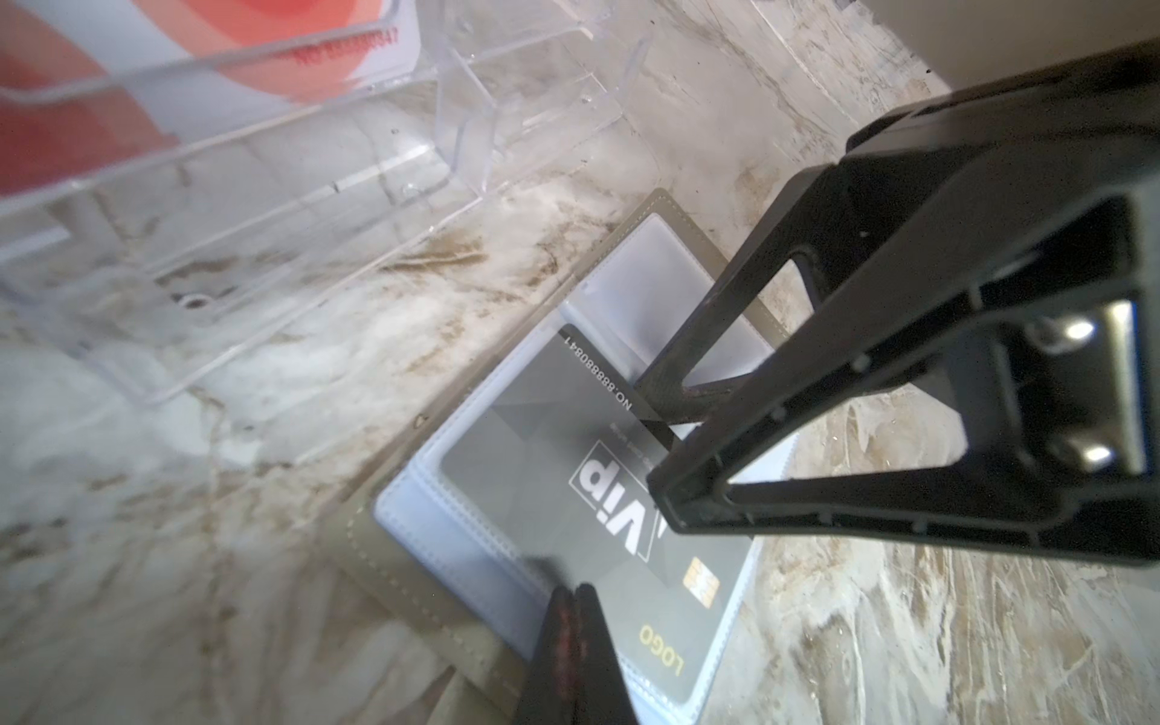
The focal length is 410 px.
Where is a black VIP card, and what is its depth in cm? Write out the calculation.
Pixel: (553, 459)
Edge pixels: (502, 393), (719, 623)
Size in pixels = sqrt((719 - 502)^2 + (623 - 393)^2) = 316 px
Actual size: about 8.8 cm
Depth = focal length * actual size / size in pixels = 410 * 8.8 / 316 = 11.4 cm
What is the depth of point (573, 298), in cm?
13.7
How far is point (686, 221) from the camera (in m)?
0.182
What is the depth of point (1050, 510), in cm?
6.6
